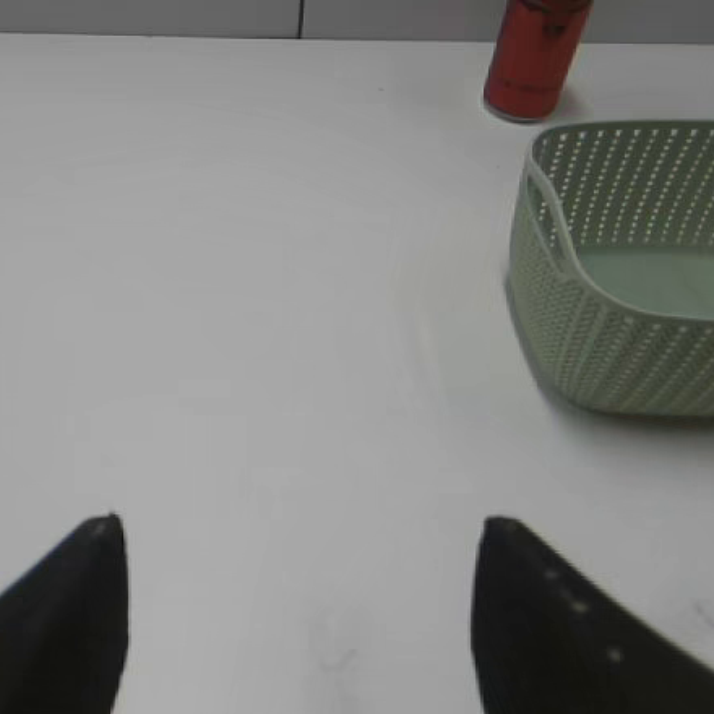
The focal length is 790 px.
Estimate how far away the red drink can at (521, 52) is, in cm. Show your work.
Real size ≈ 5.5 cm
Endpoints: (495, 45), (570, 65)
Size in pixels = sqrt((570 - 495)^2 + (65 - 45)^2) = 78 px
Depth = focal length * real size / size in pixels = 790 * 5.5 / 78 = 55.7 cm
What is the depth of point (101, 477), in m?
0.393
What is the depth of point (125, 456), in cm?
40.1
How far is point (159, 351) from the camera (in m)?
0.447
